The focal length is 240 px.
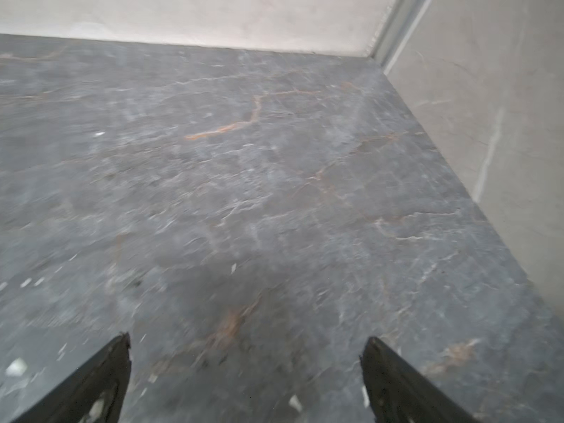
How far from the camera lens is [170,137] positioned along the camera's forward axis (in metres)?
0.221

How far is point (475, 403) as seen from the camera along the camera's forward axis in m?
0.173

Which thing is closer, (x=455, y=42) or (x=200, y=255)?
(x=200, y=255)

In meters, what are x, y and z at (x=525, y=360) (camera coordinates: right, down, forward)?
(0.173, 0.101, 0.197)

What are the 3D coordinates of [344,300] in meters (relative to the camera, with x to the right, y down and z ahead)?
(0.045, 0.061, 0.183)

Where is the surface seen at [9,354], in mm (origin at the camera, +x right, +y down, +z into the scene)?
(-155, 76, 115)

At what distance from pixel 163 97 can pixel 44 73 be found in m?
0.130

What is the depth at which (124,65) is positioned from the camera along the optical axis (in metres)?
0.258

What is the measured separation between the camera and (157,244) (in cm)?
16.7

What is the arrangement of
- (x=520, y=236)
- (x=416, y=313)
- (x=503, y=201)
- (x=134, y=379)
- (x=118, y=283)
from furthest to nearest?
(x=503, y=201), (x=520, y=236), (x=416, y=313), (x=118, y=283), (x=134, y=379)

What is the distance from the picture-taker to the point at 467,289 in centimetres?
21.5

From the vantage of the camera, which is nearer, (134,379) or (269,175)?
(134,379)

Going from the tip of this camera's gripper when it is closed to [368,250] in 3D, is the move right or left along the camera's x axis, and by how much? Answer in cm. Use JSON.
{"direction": "right", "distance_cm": 8.4}

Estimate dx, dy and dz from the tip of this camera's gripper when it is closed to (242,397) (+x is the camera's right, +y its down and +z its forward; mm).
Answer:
(-10, 52, 44)

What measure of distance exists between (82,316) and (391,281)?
221mm

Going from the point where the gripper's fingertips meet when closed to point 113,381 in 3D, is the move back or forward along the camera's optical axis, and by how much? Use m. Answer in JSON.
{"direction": "back", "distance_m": 0.019}

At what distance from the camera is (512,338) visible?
0.668 ft

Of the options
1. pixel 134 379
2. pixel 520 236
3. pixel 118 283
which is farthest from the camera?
pixel 520 236

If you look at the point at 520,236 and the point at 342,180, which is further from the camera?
the point at 520,236

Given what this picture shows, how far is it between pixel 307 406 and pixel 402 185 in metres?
0.206

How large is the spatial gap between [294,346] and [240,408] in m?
0.045

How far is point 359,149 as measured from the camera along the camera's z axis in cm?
27.3

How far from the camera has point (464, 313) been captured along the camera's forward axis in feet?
0.667

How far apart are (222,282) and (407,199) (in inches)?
7.63

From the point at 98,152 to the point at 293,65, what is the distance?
27.0 centimetres

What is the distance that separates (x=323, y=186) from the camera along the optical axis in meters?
0.234

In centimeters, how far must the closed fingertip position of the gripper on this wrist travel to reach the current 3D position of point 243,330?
6.7
